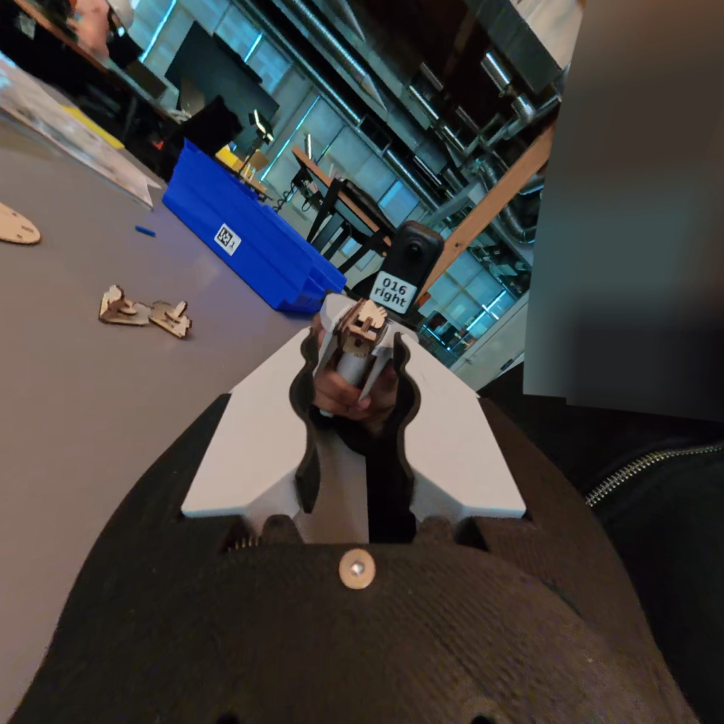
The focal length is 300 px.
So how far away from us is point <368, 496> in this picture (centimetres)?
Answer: Its depth is about 28.5 cm.
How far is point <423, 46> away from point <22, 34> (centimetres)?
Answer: It's about 373.5 cm.
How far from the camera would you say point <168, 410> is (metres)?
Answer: I'd say 0.186 m.
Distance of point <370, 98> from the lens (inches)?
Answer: Looks like 179.7 in.
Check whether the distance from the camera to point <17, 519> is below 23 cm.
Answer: yep
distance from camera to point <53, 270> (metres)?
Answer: 0.207 m, roughly.
